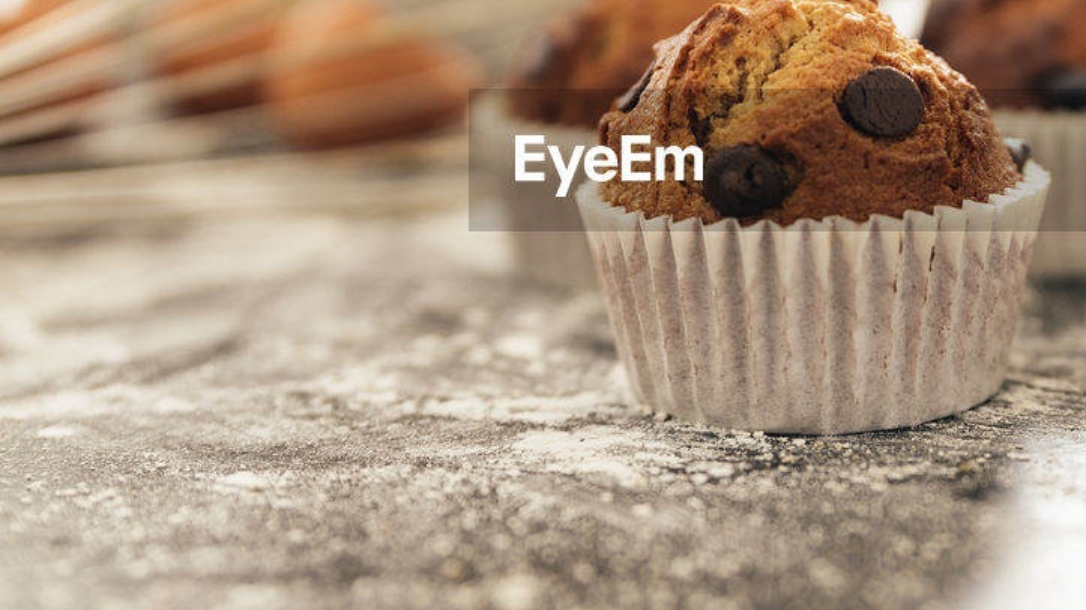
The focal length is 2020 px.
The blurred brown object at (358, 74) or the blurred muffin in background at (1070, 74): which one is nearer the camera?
the blurred muffin in background
